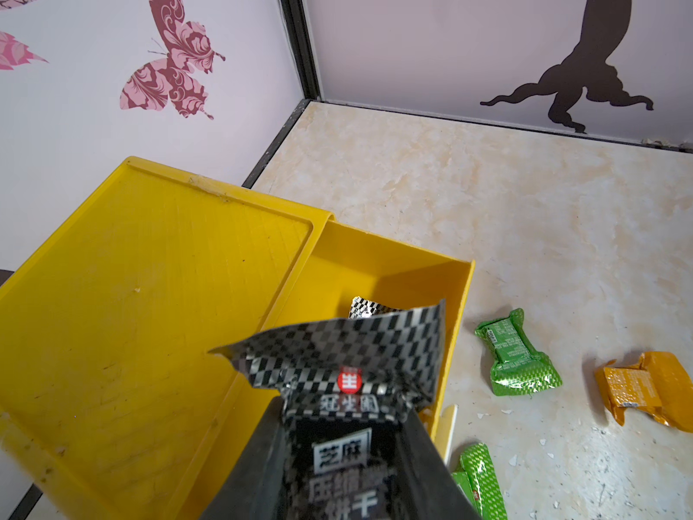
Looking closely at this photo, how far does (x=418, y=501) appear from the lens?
6.4 centimetres

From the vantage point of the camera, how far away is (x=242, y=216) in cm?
20.2

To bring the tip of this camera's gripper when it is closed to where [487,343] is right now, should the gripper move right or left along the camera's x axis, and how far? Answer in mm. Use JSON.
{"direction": "right", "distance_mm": 170}

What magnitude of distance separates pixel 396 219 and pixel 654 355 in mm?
320

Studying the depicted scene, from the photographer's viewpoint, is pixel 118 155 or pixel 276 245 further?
pixel 118 155

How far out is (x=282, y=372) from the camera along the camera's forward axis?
7.9 centimetres

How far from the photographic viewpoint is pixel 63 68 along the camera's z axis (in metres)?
0.29

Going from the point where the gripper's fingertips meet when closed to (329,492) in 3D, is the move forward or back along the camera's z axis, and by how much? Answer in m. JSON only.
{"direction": "back", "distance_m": 0.019}

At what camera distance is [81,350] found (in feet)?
0.54

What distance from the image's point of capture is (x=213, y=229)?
0.20 meters

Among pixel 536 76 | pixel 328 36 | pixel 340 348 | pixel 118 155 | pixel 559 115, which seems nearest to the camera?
pixel 340 348

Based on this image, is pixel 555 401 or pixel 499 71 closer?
pixel 555 401

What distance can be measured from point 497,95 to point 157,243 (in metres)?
0.63

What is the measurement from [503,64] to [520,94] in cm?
6.4

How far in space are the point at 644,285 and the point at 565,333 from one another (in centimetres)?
12.0

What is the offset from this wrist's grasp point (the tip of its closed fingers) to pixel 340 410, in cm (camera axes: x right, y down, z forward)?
(0.2, -1.0, -2.0)

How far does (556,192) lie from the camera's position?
1.479 ft

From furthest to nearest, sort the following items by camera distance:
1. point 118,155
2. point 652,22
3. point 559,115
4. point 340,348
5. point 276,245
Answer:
point 559,115, point 652,22, point 118,155, point 276,245, point 340,348

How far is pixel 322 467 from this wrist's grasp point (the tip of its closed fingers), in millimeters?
19

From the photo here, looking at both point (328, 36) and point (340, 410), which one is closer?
point (340, 410)

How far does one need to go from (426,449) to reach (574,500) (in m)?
0.33

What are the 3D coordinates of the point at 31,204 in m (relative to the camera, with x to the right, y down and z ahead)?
(-0.344, -0.056, 0.300)

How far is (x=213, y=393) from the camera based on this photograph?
14.7 cm

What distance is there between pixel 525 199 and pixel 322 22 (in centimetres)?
50.6

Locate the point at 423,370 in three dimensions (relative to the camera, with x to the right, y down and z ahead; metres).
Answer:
(0.020, 0.027, 0.079)

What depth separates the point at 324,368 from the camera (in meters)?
0.08

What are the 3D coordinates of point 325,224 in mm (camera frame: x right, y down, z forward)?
(-15, -24, 206)
